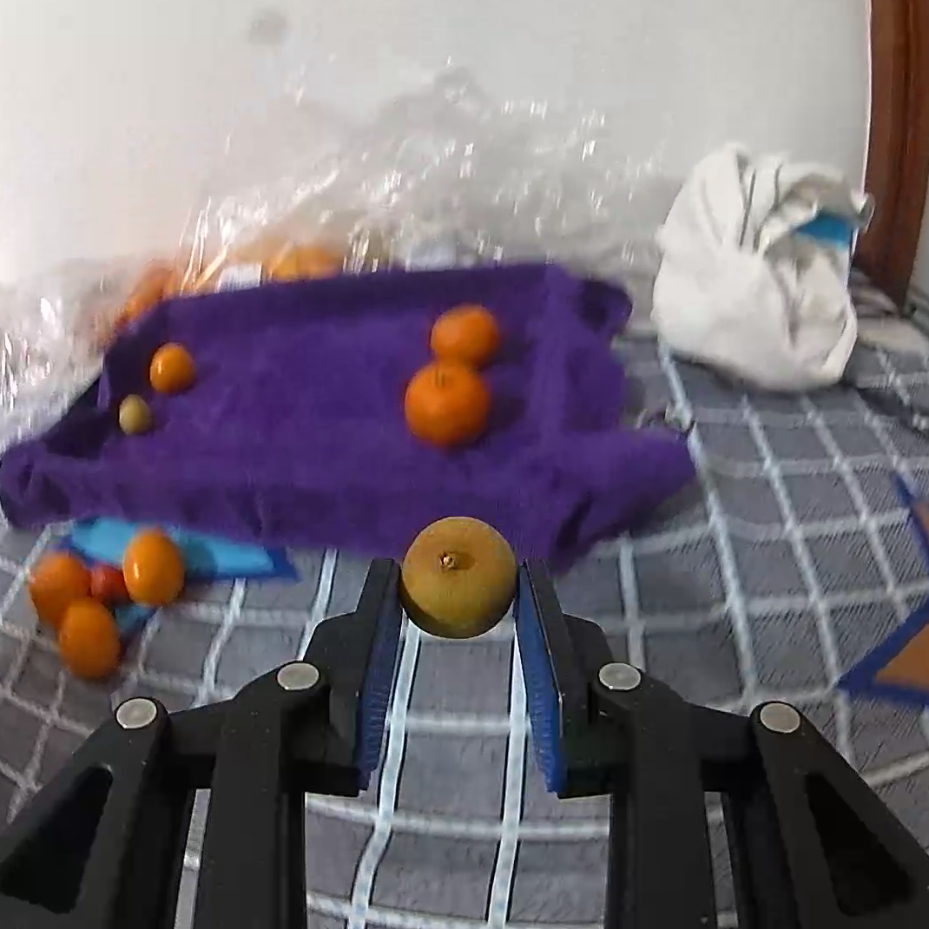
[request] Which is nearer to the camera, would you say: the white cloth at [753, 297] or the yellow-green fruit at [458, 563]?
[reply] The yellow-green fruit
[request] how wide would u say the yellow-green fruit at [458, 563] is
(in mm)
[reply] 25 mm
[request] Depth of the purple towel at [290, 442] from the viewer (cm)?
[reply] 29.1 cm
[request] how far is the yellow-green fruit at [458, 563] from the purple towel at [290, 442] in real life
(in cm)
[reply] 20.5 cm
